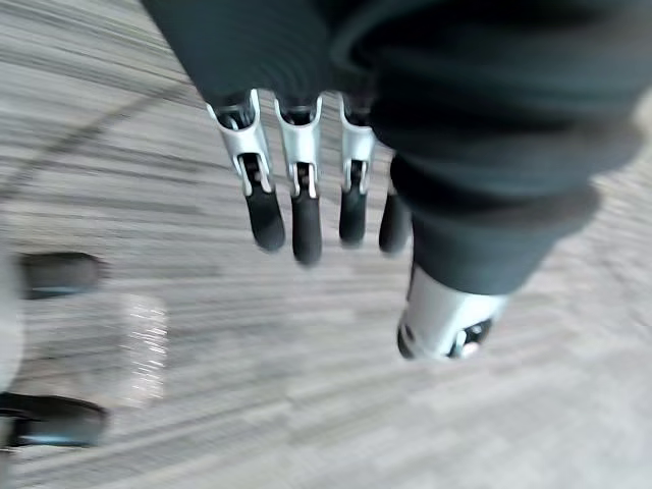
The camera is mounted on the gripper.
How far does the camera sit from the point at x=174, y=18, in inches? The point at x=174, y=18 sits about 2 in away.
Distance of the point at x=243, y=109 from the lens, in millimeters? I'd estimate 103 mm.
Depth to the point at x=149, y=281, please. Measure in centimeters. It's 54 cm away.
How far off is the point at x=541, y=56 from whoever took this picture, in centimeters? About 5 cm from the camera.
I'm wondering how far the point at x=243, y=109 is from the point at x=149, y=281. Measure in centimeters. Close to 54 cm.
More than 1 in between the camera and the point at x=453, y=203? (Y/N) Y
